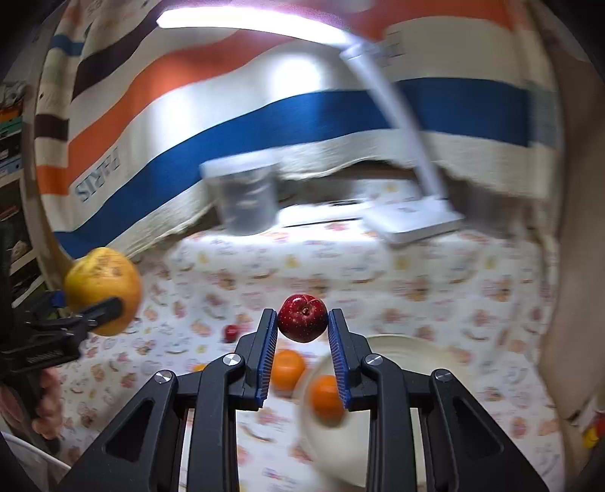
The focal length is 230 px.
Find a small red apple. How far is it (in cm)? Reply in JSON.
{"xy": [303, 315], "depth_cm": 11.4}
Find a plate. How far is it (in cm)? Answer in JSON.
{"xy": [337, 450], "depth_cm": 16.3}
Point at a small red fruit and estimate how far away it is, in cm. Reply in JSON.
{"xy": [231, 330], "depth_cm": 31.8}
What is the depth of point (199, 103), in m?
0.255
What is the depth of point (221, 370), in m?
0.069
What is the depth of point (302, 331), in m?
0.113
